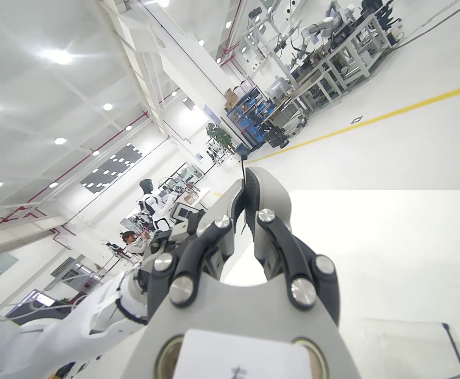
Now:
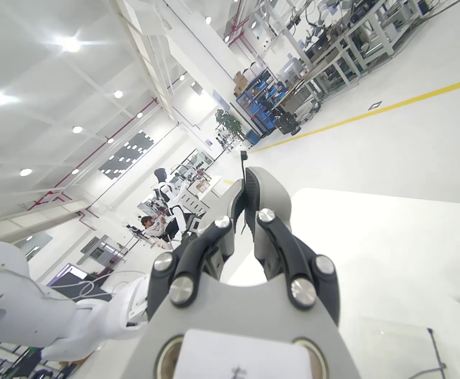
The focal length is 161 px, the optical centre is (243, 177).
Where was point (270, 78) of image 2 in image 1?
[259, 95]
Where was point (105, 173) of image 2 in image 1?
[86, 186]
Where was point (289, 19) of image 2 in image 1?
[276, 44]
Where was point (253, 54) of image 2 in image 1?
[243, 75]
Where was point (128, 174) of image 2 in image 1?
[113, 188]
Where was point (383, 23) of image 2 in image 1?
[359, 50]
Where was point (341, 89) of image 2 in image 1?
[325, 106]
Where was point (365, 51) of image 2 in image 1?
[344, 73]
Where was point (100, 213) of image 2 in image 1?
[78, 230]
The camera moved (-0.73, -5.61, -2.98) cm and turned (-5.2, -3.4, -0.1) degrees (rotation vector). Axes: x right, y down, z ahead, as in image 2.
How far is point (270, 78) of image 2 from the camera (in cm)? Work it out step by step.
In image 1: (259, 95)
Lens distortion: small
Corrected for the turn = (259, 95) rotated by (5.2, 3.4, 0.1) degrees = (270, 75)
Parallax in y = 75 − 78 = -3 px, too small to triangulate
Estimated depth ≈ 527.7 cm
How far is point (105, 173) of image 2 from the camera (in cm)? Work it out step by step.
In image 1: (86, 186)
Lens distortion: small
Corrected for the turn = (86, 186) rotated by (5.2, 3.4, 0.1) degrees = (104, 171)
Parallax in y = 171 − 173 = -2 px, too small to triangulate
Estimated depth ≈ 699.0 cm
